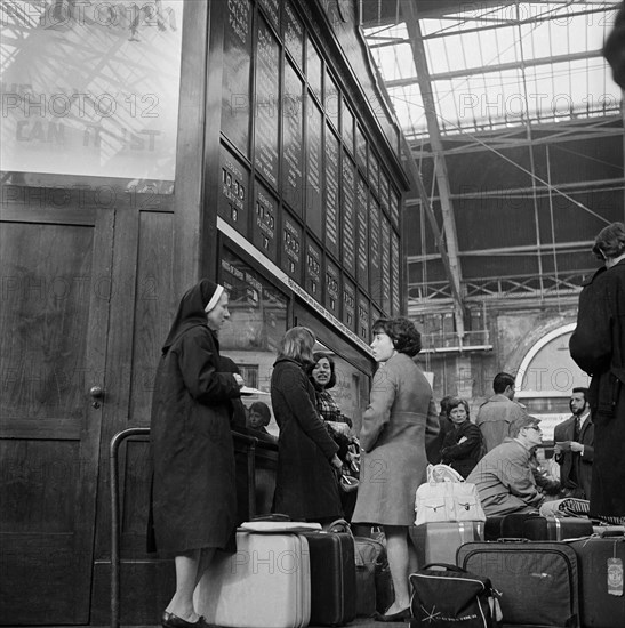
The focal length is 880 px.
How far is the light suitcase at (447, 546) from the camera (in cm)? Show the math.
Edges: (413, 544), (484, 538)
Actual size: about 39.1 cm
Size in the image = sqrt((484 - 413)^2 + (544 - 538)^2) = 71 px
Distance from the camera = focal length * actual size / size in the image = 880 * 39.1 / 71 = 484.6 cm
